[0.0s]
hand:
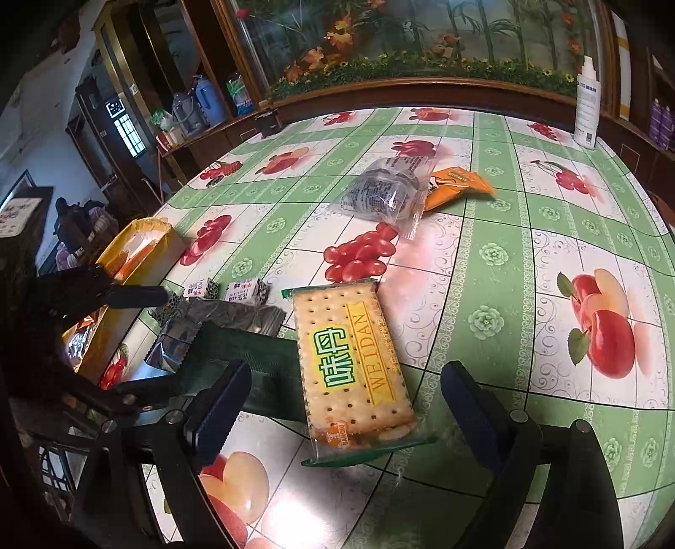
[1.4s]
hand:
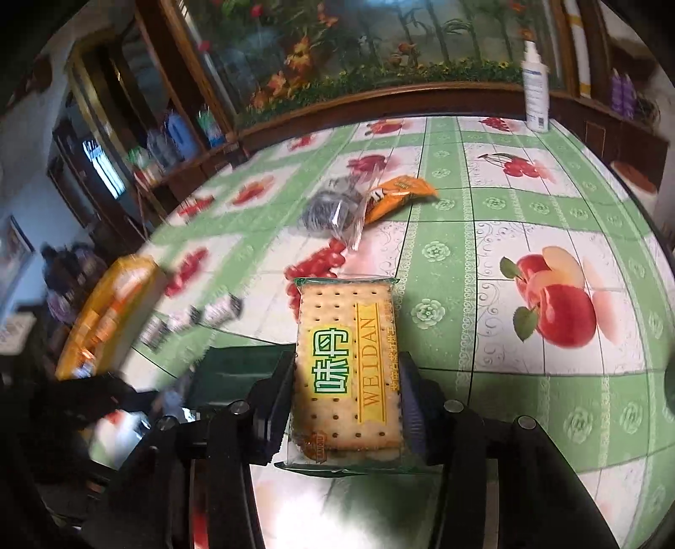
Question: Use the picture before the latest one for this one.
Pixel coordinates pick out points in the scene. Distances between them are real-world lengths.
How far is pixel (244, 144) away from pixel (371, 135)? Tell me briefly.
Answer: Estimated: 344 mm.

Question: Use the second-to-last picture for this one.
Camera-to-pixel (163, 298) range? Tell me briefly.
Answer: 170 mm, roughly.

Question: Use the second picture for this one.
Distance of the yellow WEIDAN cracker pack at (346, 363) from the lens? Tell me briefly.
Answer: Depth: 109 mm.

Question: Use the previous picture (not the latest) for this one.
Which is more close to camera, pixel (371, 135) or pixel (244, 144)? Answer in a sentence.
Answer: It's pixel (371, 135).

